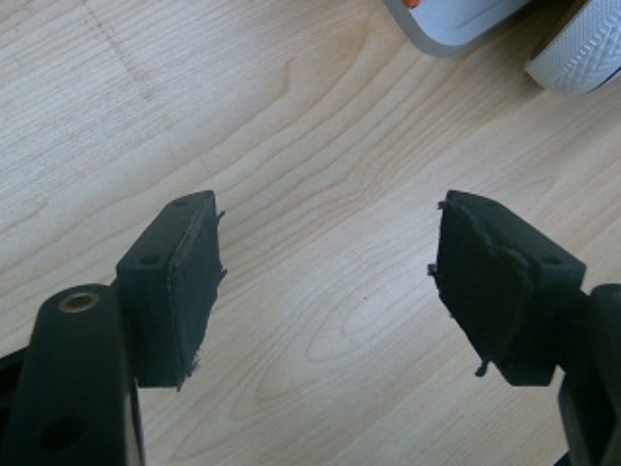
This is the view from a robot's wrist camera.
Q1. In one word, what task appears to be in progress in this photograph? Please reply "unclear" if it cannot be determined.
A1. Unclear

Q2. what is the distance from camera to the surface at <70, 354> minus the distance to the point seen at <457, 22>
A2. -16.9 centimeters.

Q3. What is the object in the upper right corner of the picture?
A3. It is a white, rounded object with an embossed texture, resembling a roll of paper towels.

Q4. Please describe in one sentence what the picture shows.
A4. The picture shows two dark, worn gripper fingers held open above a light wood-grain surface, with part of a pale grey tray-like item containing something orange and a white textured object near the top right.

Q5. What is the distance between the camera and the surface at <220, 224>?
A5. 20.2 centimeters.

